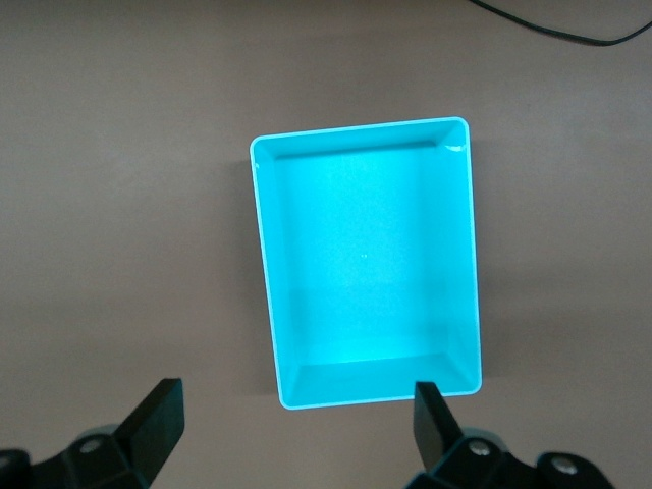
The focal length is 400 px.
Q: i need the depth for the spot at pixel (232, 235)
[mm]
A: 494
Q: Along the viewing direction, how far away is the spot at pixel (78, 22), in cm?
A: 46
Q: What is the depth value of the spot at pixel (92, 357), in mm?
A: 518
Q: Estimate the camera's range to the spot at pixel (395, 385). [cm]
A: 45
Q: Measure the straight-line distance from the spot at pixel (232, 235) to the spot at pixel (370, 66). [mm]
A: 264
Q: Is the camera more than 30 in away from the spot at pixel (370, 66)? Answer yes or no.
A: no
